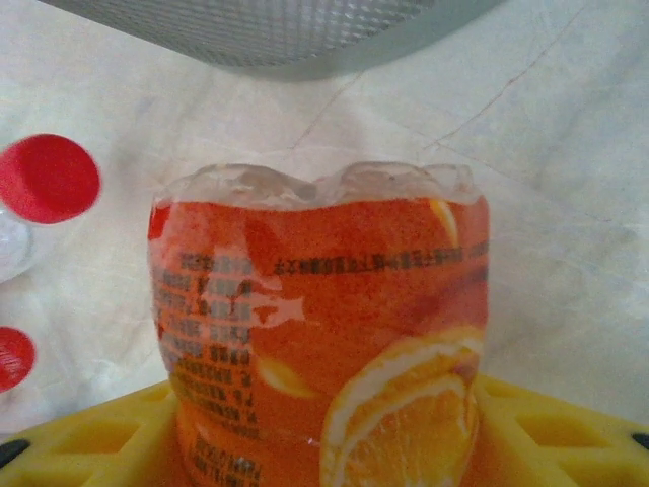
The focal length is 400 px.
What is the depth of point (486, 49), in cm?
10.3
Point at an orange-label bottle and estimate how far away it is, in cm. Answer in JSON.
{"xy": [320, 329], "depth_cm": 5.5}
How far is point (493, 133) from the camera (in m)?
0.103
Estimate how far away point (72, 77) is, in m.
0.195
